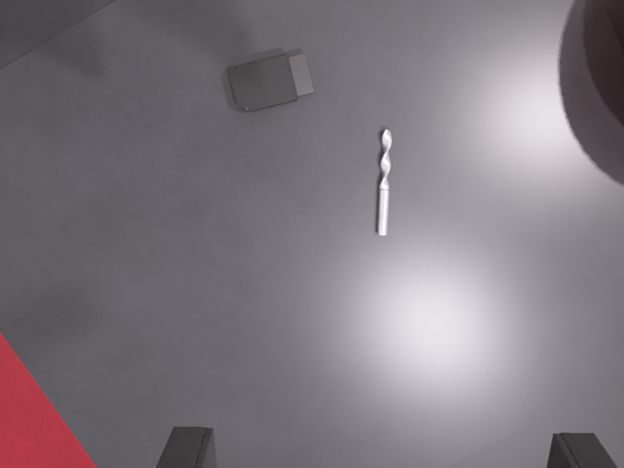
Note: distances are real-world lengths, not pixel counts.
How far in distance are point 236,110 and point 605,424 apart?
0.32 meters

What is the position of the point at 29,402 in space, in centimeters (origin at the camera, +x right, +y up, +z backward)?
(-62.3, -37.1, -119.8)

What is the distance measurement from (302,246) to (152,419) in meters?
0.15

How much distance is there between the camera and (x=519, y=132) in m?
0.33

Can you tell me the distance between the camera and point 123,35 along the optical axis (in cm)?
31.2

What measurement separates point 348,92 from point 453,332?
0.547 ft

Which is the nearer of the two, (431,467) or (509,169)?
(509,169)

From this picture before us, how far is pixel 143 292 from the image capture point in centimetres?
34.0

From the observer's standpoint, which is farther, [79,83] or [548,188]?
[548,188]

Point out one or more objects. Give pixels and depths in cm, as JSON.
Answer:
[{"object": "plug", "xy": [271, 82], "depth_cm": 30.9}]

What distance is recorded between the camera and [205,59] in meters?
0.32

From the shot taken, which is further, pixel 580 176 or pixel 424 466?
pixel 424 466

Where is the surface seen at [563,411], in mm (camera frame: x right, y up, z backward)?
(170, -121, -369)

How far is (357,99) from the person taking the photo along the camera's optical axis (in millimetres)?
323

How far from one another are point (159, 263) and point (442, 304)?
0.18 meters

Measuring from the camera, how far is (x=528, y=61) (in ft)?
1.06

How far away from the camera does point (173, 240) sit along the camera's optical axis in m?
0.34

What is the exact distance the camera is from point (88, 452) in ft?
1.18
